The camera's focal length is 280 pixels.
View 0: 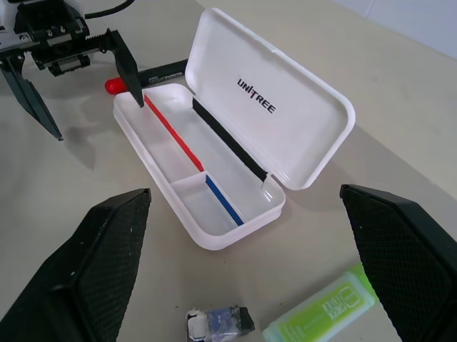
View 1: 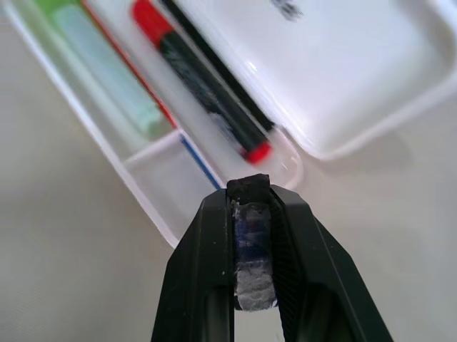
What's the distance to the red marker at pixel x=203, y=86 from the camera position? 15.6 centimeters
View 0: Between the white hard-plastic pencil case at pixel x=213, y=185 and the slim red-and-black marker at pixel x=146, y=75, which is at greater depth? The slim red-and-black marker
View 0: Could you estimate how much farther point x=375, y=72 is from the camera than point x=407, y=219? 37.4 centimeters
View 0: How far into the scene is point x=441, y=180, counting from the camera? 28.6 centimeters
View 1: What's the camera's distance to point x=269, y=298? 8.1 centimeters
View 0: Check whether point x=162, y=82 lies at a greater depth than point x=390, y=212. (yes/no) Yes
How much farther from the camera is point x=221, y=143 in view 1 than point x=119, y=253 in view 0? 9.1 centimeters
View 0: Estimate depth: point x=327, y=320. 16.9 centimeters
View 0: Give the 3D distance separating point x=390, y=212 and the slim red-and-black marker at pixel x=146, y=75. 31.6 centimeters
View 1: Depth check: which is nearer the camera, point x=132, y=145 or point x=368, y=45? Point x=368, y=45
